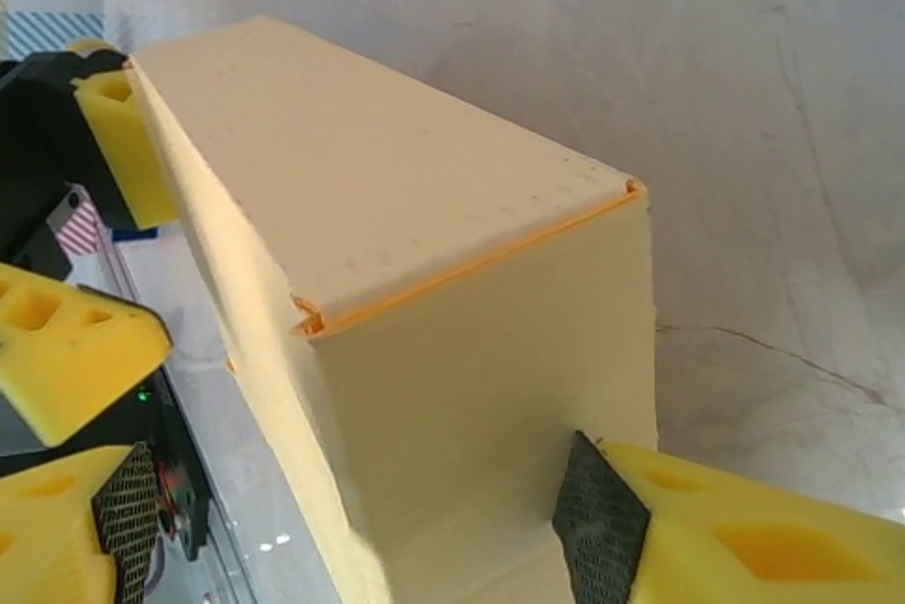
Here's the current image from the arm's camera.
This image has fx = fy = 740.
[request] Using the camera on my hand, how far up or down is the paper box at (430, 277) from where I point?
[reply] up: 1.3 inches
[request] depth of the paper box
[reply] 2.9 inches
